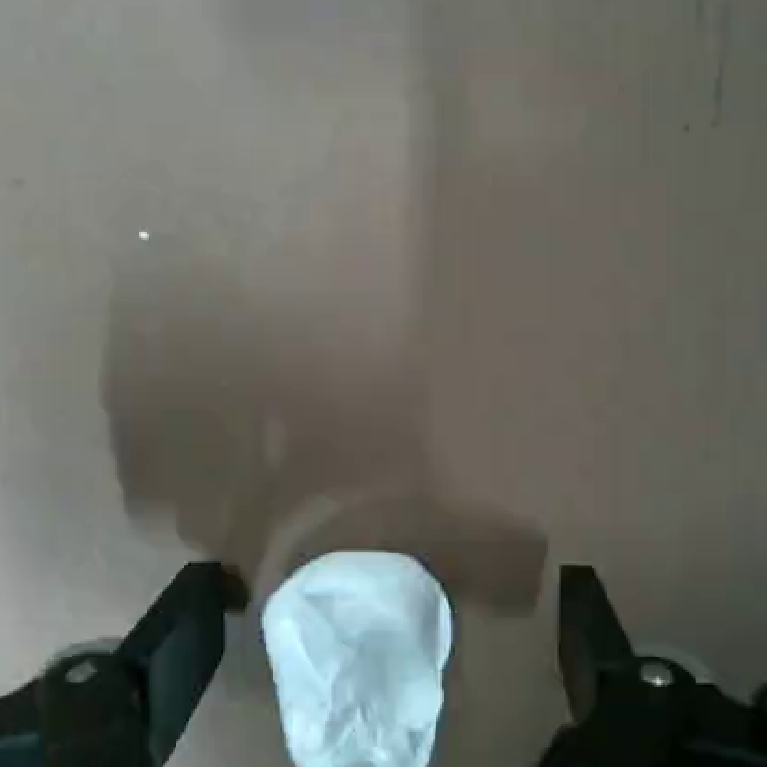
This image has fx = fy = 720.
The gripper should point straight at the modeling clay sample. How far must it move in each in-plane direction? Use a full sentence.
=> Lining up the fingers on the modeling clay sample means moving them 0.6 centimetres to the left and 1.0 centimetres down.
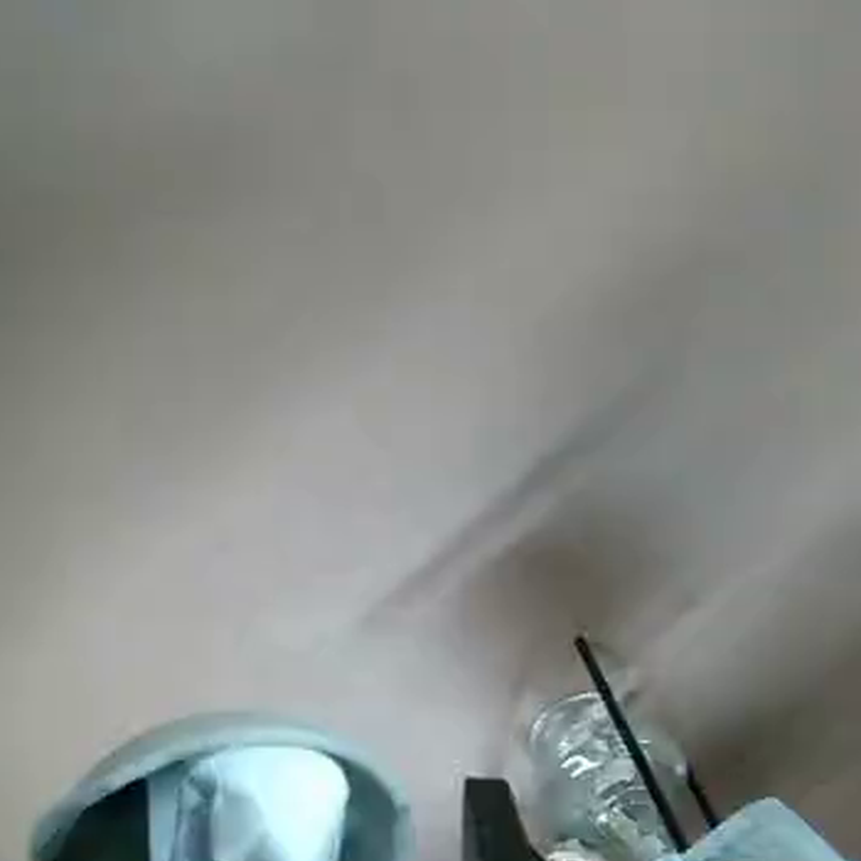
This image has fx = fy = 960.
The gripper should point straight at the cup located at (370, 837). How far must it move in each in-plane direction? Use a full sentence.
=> Lining up the fingers on the cup located at (370, 837) means moving them 1.1 centimetres to the right and 1.0 centimetres down.
